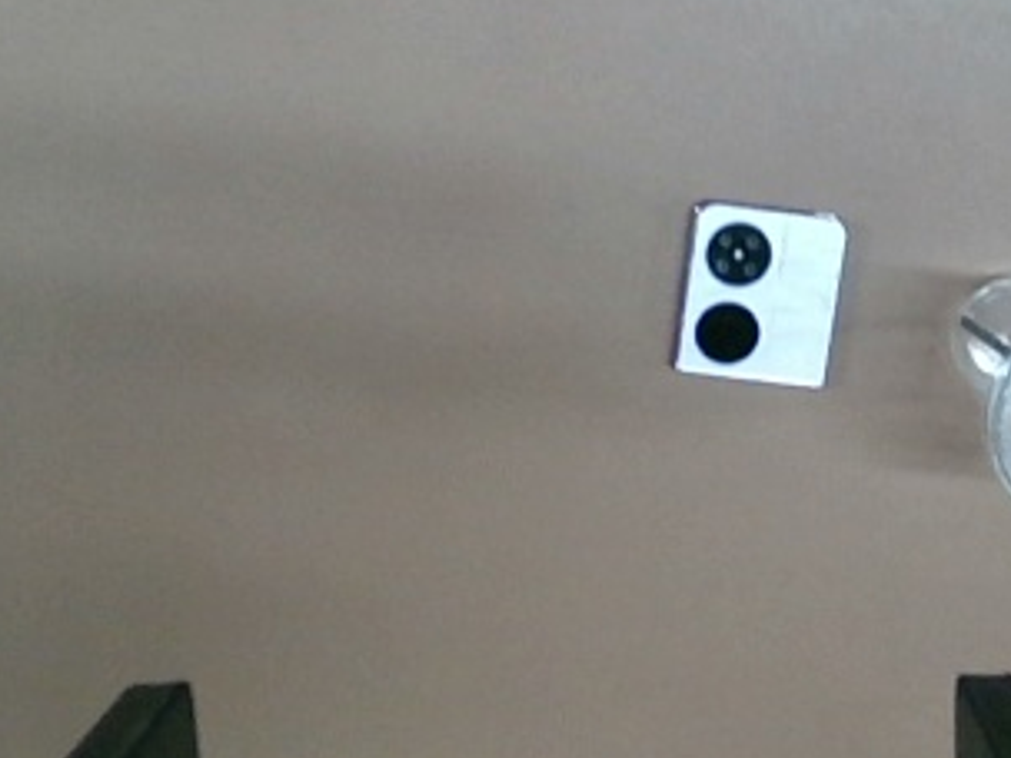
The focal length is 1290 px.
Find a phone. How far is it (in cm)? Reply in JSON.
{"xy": [763, 267], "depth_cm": 63.3}
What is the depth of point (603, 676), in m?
0.678
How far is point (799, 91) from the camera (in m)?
0.627
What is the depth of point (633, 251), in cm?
64.0
